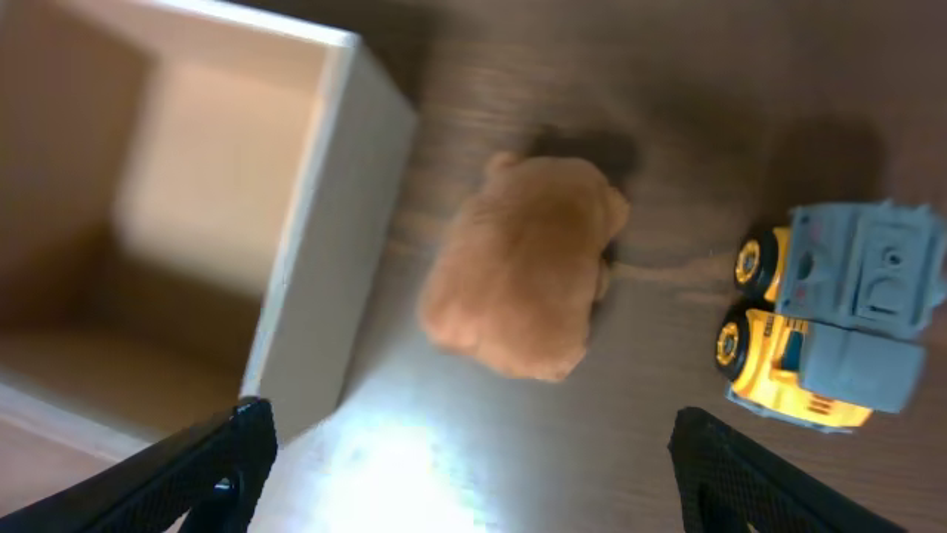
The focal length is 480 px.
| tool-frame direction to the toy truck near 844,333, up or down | down |
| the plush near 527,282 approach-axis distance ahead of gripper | 10.4 centimeters |
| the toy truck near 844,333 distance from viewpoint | 18.4 centimeters |
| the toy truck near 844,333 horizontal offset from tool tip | right by 14.5 centimeters |
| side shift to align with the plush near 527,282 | right by 2.3 centimeters |
